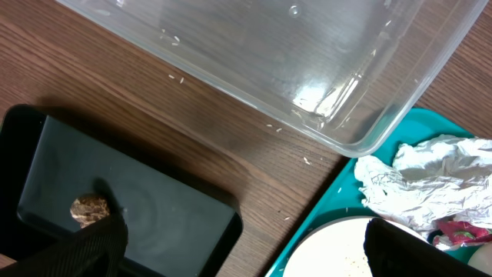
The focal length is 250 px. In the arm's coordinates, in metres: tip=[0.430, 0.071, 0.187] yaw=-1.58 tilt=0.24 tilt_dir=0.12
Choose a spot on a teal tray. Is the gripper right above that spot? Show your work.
Teal tray: at (424, 124)
Going straight down, the gripper lands at: (251, 132)
Error right in the image ~ 0.186 m
Error up in the image ~ 0.015 m
Image right, in the arm's axes = (cos(yaw), sin(yaw)) = (cos(-1.58), sin(-1.58)) = (-0.009, -1.000)
Image up, in the arm's axes = (-sin(yaw), cos(yaw)) = (1.000, -0.009)
Move = error right * image right + error up * image up = 0.186 * (-0.009, -1.000) + 0.015 * (1.000, -0.009) = (0.013, -0.186) m
New position = tip + move = (0.430, 0.071) + (0.013, -0.186) = (0.443, -0.115) m
Length of the move = sqrt(0.013**2 + (-0.186)**2) = 0.186 m
Lined up (within 0.02 m)? 0.186 >= 0.02, so no
